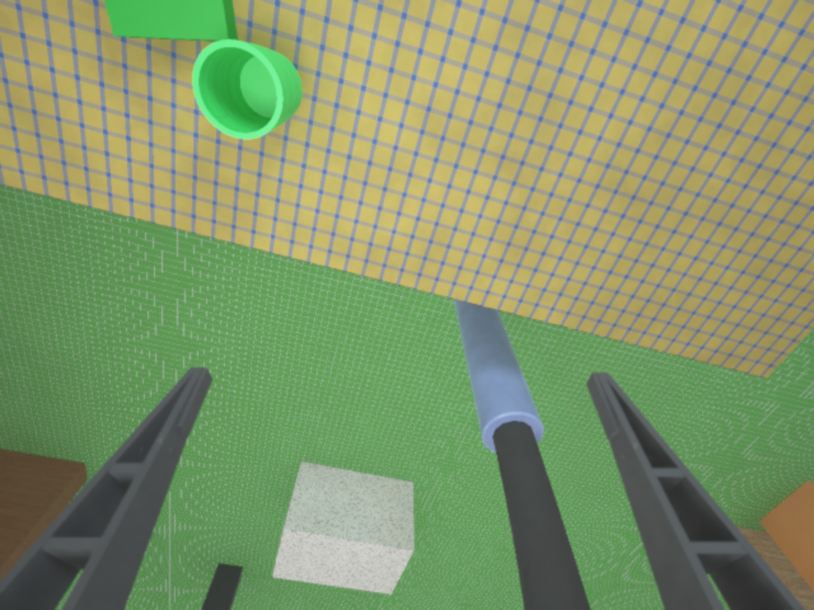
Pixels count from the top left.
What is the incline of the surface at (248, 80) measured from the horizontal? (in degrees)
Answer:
0
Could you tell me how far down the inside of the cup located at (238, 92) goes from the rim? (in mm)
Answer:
82
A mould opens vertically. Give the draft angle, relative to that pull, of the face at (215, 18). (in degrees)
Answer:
90
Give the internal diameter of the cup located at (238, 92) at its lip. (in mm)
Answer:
60
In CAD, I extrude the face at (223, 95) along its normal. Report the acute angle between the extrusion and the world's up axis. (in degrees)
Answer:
88
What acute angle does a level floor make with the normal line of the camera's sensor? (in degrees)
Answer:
60
